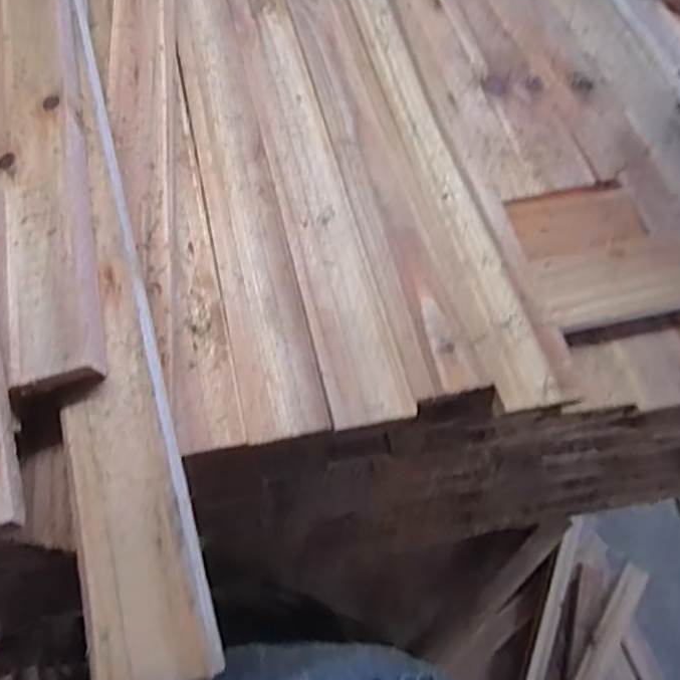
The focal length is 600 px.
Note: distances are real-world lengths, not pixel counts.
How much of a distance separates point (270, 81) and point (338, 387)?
0.208m

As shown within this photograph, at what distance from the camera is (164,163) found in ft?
1.069

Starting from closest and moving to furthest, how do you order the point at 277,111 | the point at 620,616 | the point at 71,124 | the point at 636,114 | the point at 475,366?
the point at 71,124, the point at 475,366, the point at 277,111, the point at 636,114, the point at 620,616

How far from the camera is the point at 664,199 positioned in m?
0.421

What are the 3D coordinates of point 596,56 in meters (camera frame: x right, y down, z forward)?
(0.185, -0.211, 0.463)

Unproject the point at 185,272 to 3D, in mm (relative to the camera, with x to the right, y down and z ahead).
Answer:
(-86, -37, 322)

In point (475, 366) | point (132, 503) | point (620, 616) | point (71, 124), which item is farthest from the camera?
point (620, 616)

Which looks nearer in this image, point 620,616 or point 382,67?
point 382,67

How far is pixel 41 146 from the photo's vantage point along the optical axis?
0.862ft

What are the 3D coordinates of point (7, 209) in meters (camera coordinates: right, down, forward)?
(-0.155, -0.060, 0.252)

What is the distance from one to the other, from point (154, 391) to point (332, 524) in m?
0.398

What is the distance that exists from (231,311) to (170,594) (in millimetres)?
148

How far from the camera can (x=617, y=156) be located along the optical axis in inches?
16.92

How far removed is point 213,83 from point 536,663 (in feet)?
4.388

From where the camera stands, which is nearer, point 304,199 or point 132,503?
point 132,503

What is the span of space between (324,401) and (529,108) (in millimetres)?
271

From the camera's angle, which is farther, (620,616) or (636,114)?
(620,616)

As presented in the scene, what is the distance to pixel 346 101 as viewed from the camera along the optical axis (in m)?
0.378

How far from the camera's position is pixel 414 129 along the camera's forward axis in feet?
1.231

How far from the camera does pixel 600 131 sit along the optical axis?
1.427 ft

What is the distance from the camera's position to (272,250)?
1.099ft

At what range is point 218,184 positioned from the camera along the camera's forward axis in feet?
1.131

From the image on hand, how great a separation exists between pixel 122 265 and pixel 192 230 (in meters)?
0.083
